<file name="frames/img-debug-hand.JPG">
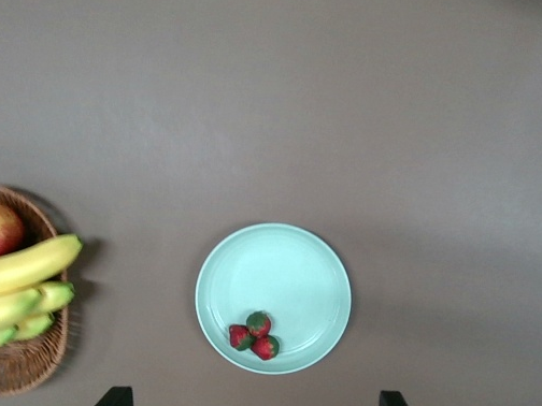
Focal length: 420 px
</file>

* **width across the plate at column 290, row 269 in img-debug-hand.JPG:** 19.9 centimetres
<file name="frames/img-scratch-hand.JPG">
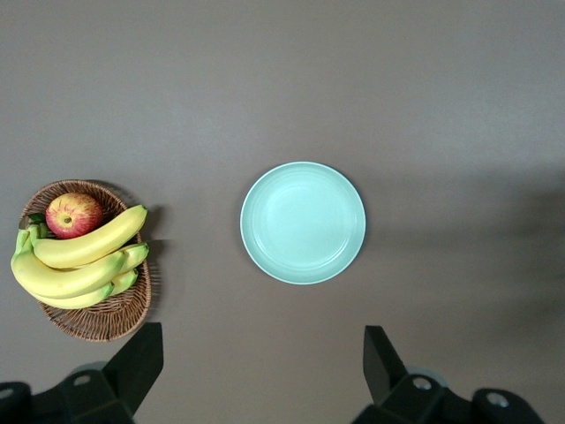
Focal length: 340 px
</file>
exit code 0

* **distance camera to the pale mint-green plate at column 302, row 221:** 56.3 centimetres
